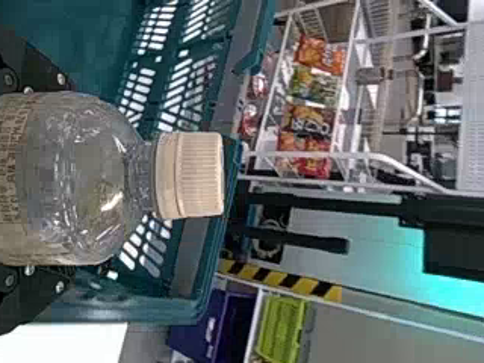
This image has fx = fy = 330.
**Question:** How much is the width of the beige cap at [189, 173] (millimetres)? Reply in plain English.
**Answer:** Roughly 25 millimetres.

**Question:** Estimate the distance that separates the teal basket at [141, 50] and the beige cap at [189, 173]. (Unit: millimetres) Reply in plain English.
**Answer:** Best guess: 422 millimetres.

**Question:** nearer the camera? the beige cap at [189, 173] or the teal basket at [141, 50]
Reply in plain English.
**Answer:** The closer one is the beige cap.

